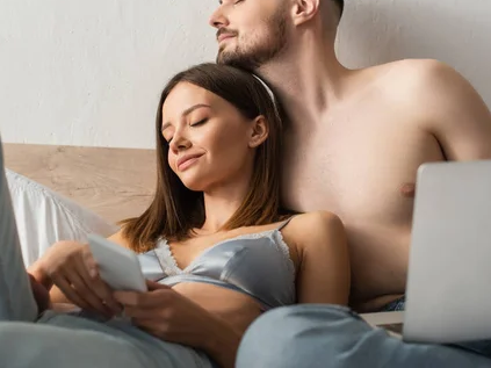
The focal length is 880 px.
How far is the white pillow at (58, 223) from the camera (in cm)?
165.4
